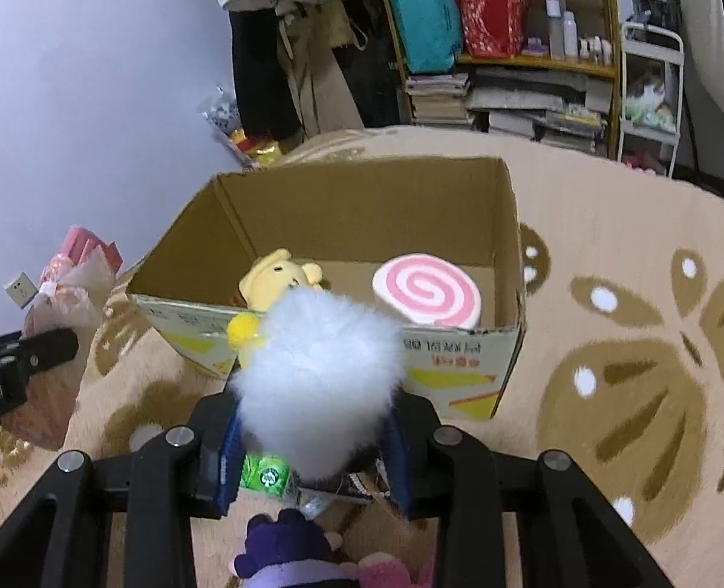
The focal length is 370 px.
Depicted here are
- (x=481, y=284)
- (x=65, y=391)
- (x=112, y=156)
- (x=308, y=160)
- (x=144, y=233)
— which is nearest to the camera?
(x=65, y=391)

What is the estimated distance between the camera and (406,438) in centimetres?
7.9

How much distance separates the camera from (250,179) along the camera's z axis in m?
0.297

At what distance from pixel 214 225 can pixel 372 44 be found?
3.606 ft

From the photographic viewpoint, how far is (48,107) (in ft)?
2.270

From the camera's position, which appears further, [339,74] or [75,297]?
[339,74]

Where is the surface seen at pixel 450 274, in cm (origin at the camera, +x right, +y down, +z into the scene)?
(6.0, -1.3, 25.0)

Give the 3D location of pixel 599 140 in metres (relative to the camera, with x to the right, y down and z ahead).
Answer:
(0.749, -0.448, 0.909)

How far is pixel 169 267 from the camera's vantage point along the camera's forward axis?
0.851ft

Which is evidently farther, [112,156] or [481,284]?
[112,156]

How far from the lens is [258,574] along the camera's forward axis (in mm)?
155

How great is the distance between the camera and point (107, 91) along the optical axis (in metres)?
0.826

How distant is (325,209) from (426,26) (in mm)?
898

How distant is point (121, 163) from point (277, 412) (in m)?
1.230

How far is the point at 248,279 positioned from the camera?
29.7 cm

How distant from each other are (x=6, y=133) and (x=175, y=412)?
3.446 ft

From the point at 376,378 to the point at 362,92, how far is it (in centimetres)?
122.8

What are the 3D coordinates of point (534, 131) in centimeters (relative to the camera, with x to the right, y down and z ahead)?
(55.6, -49.0, 100.3)

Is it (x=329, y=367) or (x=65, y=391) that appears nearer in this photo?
(x=329, y=367)

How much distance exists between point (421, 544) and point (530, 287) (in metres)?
0.217

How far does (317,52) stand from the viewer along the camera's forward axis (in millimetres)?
985

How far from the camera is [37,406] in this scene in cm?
13.7

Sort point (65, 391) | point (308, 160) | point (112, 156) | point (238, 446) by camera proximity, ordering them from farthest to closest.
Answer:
point (112, 156), point (308, 160), point (65, 391), point (238, 446)
